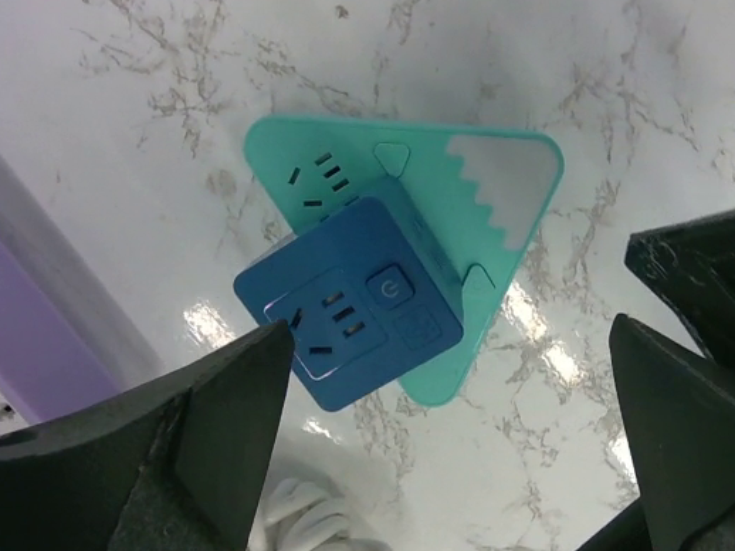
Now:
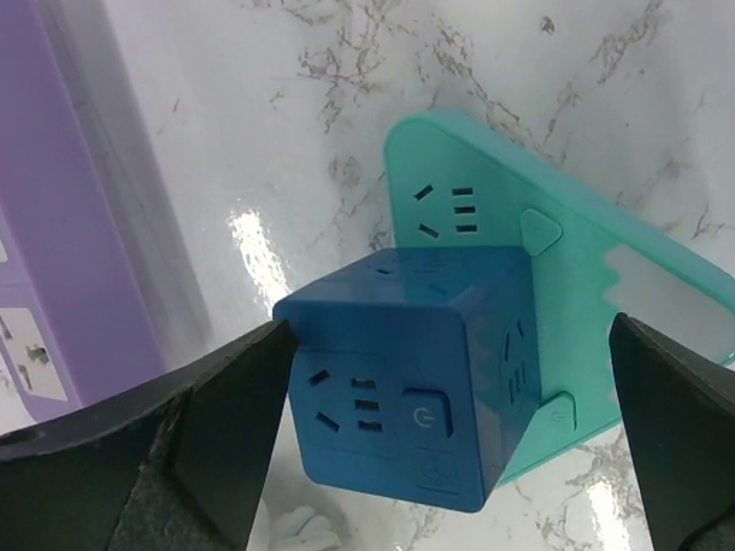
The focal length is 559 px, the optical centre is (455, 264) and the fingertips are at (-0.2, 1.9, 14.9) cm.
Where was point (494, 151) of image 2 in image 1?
[334, 119]
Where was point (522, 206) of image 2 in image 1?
[372, 146]
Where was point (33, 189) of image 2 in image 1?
out of view
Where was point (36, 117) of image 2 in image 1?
out of view
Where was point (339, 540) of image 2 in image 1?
[329, 495]
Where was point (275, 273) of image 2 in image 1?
[195, 288]
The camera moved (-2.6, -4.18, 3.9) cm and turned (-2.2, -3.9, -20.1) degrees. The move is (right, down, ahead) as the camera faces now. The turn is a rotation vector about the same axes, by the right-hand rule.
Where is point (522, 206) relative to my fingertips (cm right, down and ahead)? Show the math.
Same point in image 1: (372, 146)
Lens distortion: small
Without the rotation = (372, 146) rotated by (2.2, 3.9, 20.1) degrees = (459, 110)
Parallax in y = 110 - 206 = -96 px
Pixels from centre = 110 - 264 = -154 px
Depth = (focal length · move down - pixels from centre · move ahead) / parallax = (559 · (-4.18) - (-154) · 3.9) / (-96) = (-2336.62 - (-600.6)) / (-96) = -1736.02 / (-96) = 18.1 cm
Right of the camera = (x - centre x) · depth / focal length = (522 - 455) · 18.1 / 559 = 2.2 cm
Down from the camera = (y - centre y) · depth / focal length = (206 - 264) · 18.1 / 559 = -1.9 cm
From the fingertips = (right, down, depth) - fingertips = (2.2, -1.9, 18.1) - (-0.2, 1.9, 14.9) = (2.4, -3.8, 3.2) cm
Between the fingers? no
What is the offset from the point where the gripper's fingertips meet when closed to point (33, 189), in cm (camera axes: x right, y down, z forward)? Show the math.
Same point in image 1: out of view, so can't triangulate
Estimated depth ≈ 17.0 cm
Right of the camera ≈ -13.0 cm
Down from the camera ≈ -2.3 cm
From the fingertips = (right, down, depth) - fingertips = (-13.0, -2.3, 17.0) - (-0.2, 1.9, 14.9) = (-12.8, -4.2, 2.1) cm
Between the fingers? no
